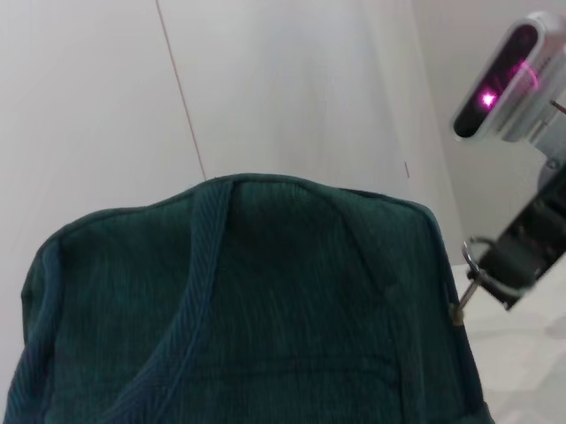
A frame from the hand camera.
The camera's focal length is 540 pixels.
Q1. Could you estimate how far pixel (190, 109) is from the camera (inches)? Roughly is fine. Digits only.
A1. 26

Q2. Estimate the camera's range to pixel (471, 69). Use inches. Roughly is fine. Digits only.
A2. 58

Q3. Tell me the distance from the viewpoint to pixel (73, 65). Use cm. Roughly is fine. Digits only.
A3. 53

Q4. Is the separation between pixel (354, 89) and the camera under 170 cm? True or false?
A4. True

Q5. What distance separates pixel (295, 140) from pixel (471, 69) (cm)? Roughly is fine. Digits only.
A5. 85

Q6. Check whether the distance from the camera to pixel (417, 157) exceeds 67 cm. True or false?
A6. True

